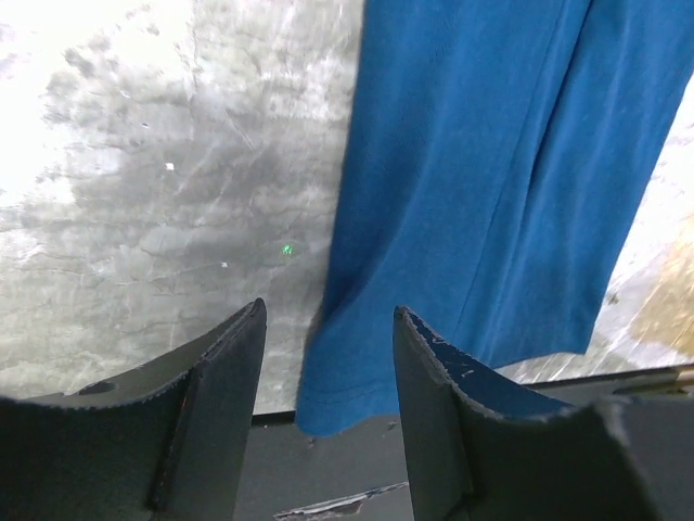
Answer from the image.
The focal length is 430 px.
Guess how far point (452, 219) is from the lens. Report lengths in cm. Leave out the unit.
20.8
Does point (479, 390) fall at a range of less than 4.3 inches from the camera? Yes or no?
yes
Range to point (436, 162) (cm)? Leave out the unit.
19.0
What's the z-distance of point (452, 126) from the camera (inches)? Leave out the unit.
7.3
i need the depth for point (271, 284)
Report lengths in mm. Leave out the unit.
188
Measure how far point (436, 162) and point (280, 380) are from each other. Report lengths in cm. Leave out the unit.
12.9
